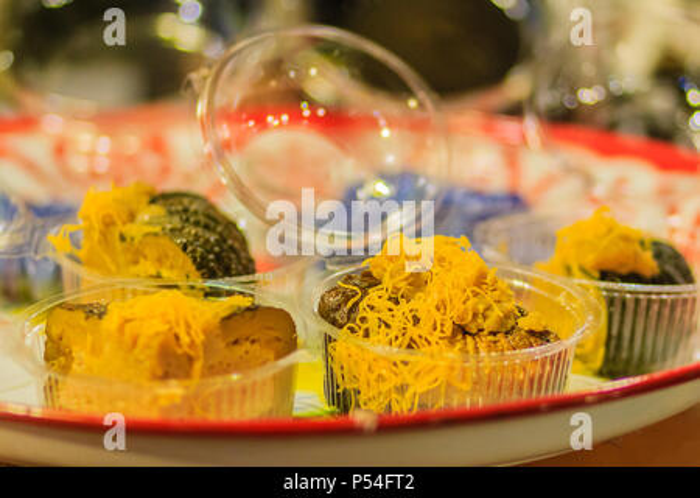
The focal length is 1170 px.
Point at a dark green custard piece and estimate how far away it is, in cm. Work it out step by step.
Location: (206, 235)
Opposite edges: (161, 193), (248, 274)
Span in pixels = sqrt((248 - 161)^2 + (274 - 193)^2) = 119 px
Physical span: about 3.5 cm
Depth = focal length * physical span / span in pixels = 1170 * 3.5 / 119 = 34.4 cm
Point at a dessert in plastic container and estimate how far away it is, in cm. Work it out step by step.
Location: (164, 389)
Opposite edges: (8, 346), (294, 374)
Span in pixels = sqrt((294 - 8)^2 + (374 - 346)^2) = 287 px
Physical span: about 6.7 cm
Depth = focal length * physical span / span in pixels = 1170 * 6.7 / 287 = 27.3 cm
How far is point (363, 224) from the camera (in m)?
0.368
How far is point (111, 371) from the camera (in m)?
0.270
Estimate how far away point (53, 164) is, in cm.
47.4
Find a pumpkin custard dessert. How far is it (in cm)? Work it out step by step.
Location: (439, 333)
Opposite edges: (330, 330), (579, 333)
Span in pixels = sqrt((579 - 330)^2 + (333 - 330)^2) = 249 px
Physical span: about 6.2 cm
Depth = focal length * physical span / span in pixels = 1170 * 6.2 / 249 = 29.1 cm
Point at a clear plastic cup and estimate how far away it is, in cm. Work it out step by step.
Location: (456, 372)
Opposite edges: (325, 382), (596, 326)
Span in pixels = sqrt((596 - 325)^2 + (382 - 326)^2) = 277 px
Physical span: about 6.8 cm
Depth = focal length * physical span / span in pixels = 1170 * 6.8 / 277 = 28.7 cm
